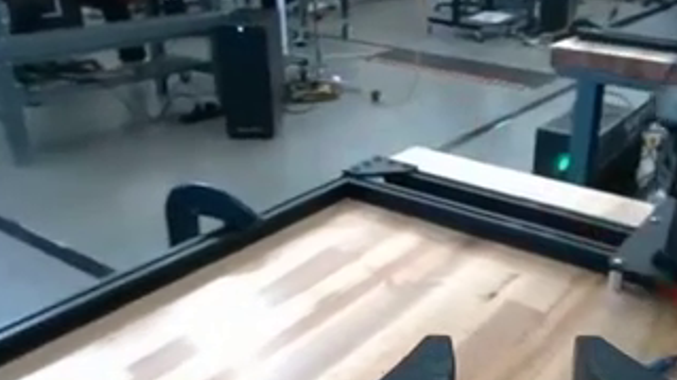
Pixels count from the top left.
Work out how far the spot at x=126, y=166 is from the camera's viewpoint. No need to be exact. 11 ft
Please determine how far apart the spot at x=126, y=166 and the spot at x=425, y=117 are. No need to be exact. 5 ft
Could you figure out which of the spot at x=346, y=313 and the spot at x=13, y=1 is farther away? The spot at x=13, y=1
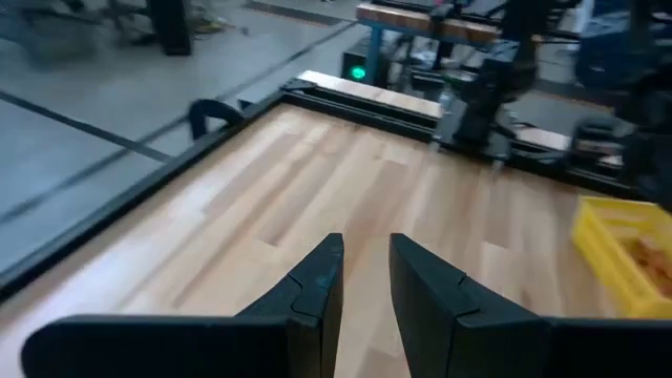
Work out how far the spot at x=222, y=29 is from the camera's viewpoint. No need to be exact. 13 ft
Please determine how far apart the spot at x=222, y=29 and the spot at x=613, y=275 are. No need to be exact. 14 ft
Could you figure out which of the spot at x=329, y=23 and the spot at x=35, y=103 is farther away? The spot at x=329, y=23
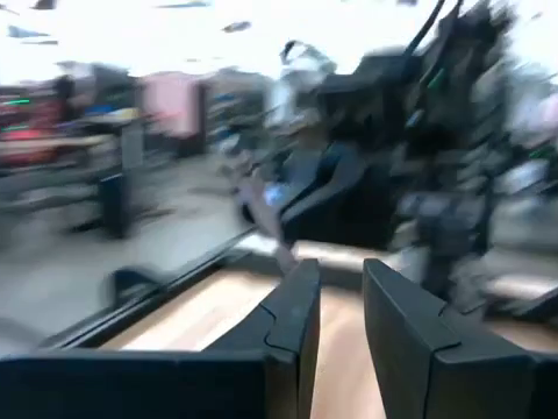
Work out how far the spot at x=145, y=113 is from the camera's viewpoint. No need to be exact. 14 ft
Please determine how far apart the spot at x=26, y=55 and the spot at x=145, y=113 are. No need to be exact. 4 ft
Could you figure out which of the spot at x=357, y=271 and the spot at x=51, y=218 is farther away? The spot at x=51, y=218
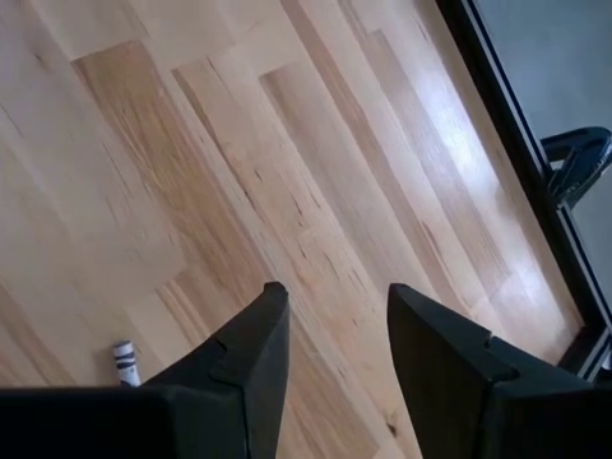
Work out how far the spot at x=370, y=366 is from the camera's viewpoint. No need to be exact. 1 ft
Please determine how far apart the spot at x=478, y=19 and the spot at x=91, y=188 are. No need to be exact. 1 ft
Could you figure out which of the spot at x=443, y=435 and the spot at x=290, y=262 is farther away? The spot at x=290, y=262
